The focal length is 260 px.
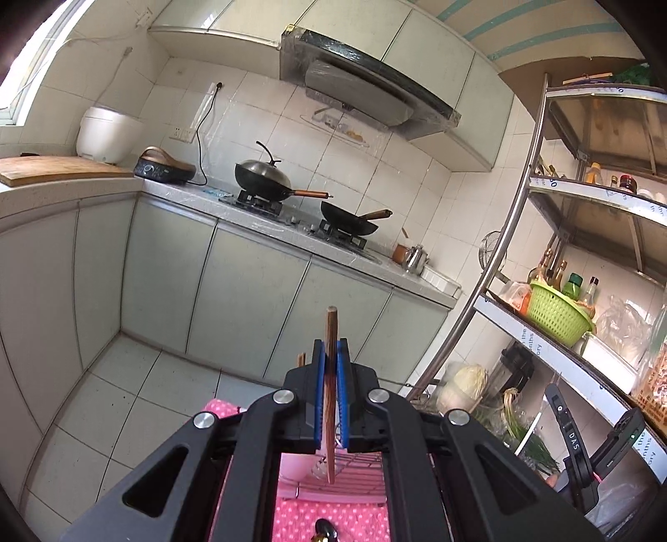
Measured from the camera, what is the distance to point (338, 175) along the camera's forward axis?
146.5cm

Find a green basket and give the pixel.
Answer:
[557, 311]

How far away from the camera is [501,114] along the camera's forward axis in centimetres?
106.7

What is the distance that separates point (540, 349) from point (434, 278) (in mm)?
911

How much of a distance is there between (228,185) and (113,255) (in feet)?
2.650

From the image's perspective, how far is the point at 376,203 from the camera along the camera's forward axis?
157.0cm

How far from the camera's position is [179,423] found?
77.4cm

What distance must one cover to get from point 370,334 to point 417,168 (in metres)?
1.131

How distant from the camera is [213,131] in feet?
3.978

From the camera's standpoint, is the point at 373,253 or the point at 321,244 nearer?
the point at 321,244

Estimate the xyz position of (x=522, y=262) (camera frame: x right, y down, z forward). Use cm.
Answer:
(84.2, -9.2, 90.5)

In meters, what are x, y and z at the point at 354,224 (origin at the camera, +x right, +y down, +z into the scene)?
(0.108, -0.277, 1.199)

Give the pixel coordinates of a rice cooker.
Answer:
(107, 134)

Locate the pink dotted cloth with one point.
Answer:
[317, 513]

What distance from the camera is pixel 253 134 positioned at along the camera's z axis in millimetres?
1276

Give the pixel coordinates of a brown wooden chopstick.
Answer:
(330,329)

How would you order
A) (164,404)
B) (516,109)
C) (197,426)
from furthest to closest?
(516,109), (164,404), (197,426)

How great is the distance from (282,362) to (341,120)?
141.2cm

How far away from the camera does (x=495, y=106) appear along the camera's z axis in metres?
1.044

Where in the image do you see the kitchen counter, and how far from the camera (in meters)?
(267, 225), 0.934 meters

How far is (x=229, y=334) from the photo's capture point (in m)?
1.071

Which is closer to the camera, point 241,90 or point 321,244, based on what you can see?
point 321,244
